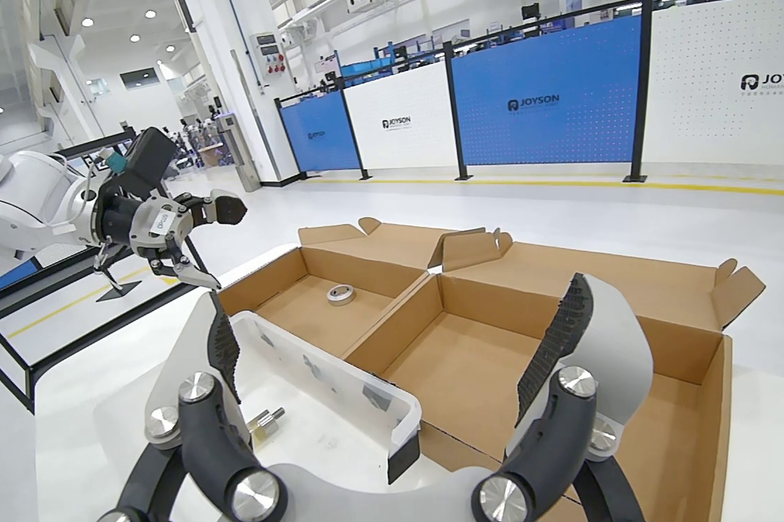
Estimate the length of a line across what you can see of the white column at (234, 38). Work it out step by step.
Physical size: about 86.7 cm
Endpoints: (202, 49), (276, 25)
Apparent size = sqrt((276 - 202)^2 + (49 - 25)^2) = 78 px
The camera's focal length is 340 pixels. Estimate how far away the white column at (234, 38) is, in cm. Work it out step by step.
Depth = focal length * physical size / apparent size = 340 * 86.7 / 78 = 377.9 cm
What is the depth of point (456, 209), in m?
2.63
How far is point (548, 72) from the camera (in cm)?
240.4
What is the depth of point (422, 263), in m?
0.54
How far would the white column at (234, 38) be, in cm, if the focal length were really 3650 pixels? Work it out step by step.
Depth = focal length * physical size / apparent size = 3650 * 86.7 / 78 = 4057.1 cm
